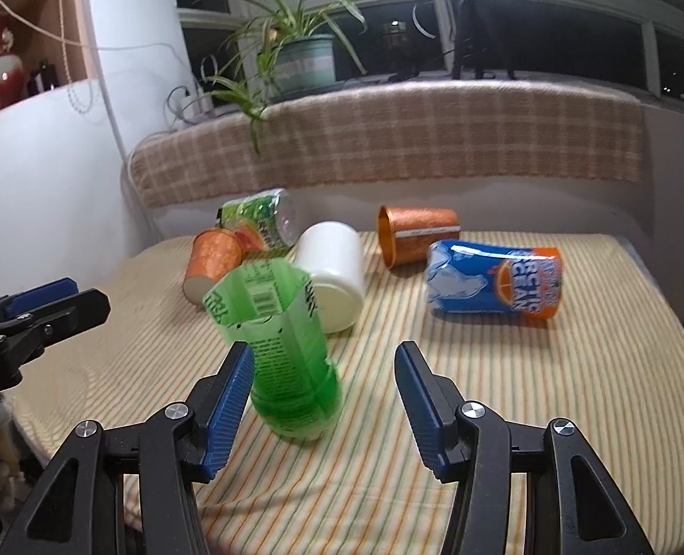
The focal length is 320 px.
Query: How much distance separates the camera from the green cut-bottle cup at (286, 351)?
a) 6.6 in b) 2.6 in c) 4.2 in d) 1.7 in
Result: a) 6.6 in
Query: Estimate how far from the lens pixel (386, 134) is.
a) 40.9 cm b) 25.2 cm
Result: a) 40.9 cm
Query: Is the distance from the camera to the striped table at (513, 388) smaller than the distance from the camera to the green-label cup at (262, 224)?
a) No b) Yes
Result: b) Yes
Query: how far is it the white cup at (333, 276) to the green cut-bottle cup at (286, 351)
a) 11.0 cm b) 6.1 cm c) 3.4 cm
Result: a) 11.0 cm
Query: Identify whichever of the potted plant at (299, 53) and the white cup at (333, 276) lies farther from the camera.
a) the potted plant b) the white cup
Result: a) the potted plant
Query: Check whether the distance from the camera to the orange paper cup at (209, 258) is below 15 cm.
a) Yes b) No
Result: b) No
